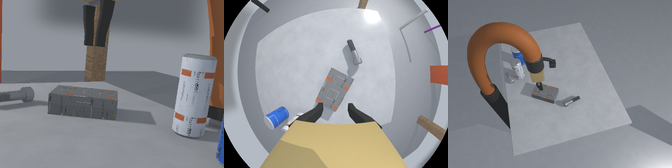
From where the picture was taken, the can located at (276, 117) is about 207 millimeters away.
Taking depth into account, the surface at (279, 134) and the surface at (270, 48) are 2041 millimeters apart.
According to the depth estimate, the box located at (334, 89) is 230 millimeters from the camera.
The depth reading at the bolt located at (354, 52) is 227 millimeters.
